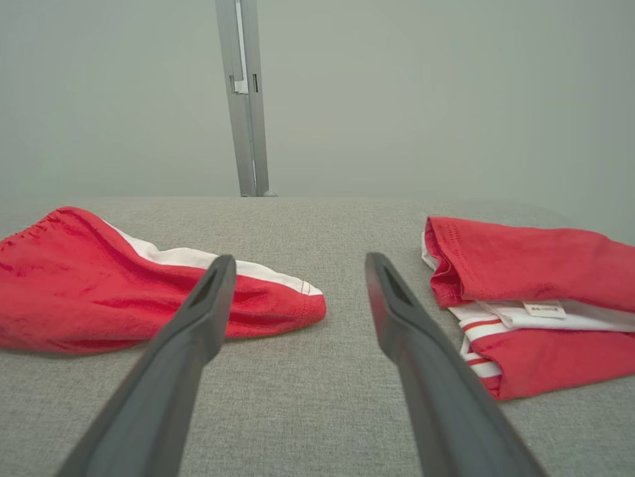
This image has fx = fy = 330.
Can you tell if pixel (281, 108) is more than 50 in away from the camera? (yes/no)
No.

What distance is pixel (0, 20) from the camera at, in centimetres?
59.3 cm or so.

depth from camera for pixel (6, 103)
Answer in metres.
About 0.677 m.

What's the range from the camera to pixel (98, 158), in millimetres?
740 mm.

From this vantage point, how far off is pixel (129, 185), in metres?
Around 0.775 m.

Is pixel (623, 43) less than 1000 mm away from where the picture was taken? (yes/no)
Yes.

